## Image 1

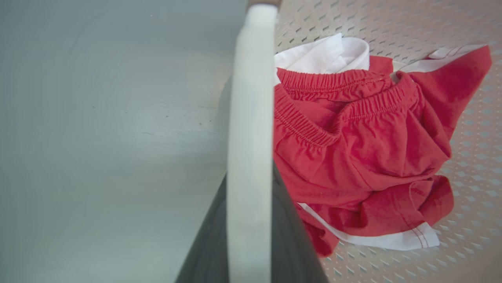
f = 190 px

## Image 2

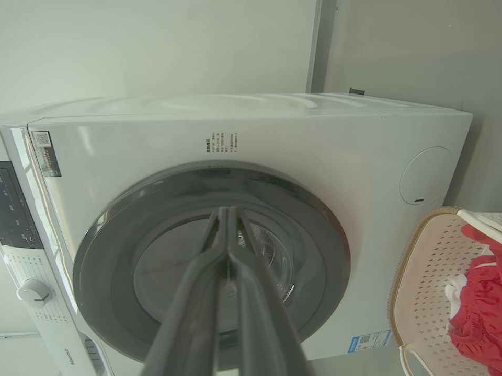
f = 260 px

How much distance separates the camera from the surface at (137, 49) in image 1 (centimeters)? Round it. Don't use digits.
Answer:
Seventeen centimetres.
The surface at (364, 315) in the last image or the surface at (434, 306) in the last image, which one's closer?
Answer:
The surface at (434, 306) in the last image.
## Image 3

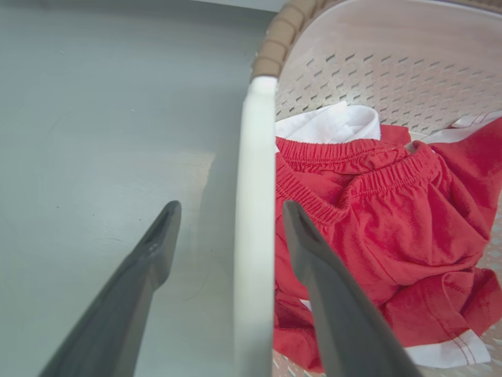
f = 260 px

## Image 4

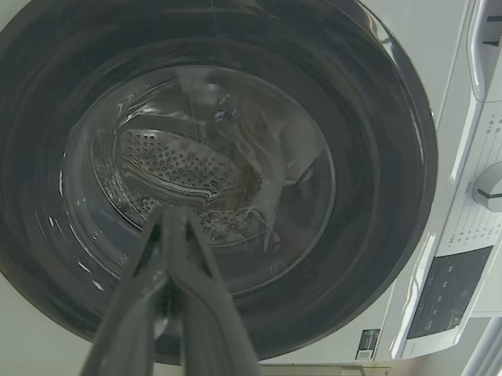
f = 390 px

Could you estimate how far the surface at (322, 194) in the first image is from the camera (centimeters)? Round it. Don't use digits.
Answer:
Eighteen centimetres.
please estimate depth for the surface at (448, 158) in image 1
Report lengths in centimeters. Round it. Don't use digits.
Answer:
Seventeen centimetres.
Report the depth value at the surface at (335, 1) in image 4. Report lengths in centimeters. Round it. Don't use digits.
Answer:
Thirty-four centimetres.
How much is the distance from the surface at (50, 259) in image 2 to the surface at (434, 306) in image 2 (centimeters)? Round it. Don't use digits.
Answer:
Seventy-two centimetres.
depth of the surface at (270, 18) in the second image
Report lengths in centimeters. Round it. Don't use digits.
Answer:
Ninety-one centimetres.
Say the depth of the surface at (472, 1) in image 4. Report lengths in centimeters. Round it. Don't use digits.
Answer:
Thirty-seven centimetres.
